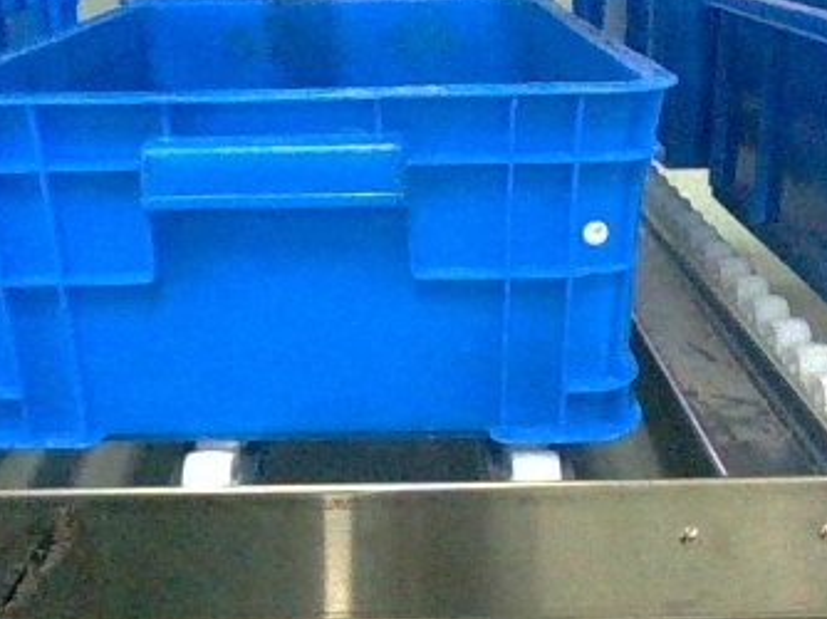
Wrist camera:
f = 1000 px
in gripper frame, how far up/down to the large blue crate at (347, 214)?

Down 0.095 m

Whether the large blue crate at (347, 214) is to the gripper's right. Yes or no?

No

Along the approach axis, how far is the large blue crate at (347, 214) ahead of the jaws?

0.296 m

